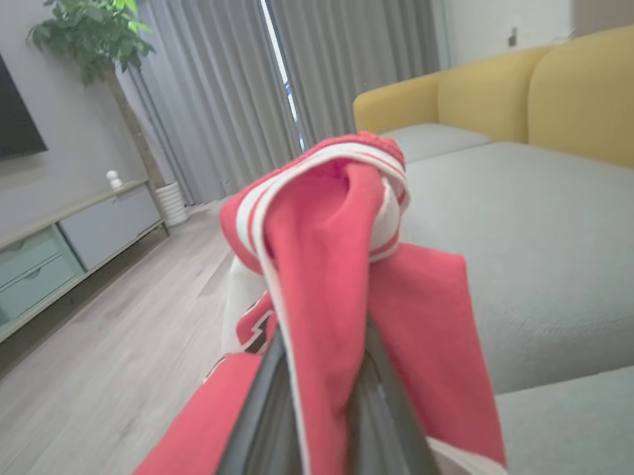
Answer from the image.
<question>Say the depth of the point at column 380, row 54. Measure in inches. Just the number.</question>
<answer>123.5</answer>
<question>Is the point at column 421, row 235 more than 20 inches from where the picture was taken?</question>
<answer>yes</answer>
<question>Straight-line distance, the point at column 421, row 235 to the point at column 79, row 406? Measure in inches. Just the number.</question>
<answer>48.8</answer>
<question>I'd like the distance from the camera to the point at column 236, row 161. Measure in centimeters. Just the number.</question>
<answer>356.1</answer>
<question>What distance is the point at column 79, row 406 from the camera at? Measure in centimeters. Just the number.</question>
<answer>105.5</answer>
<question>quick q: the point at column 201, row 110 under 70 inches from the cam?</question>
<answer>no</answer>
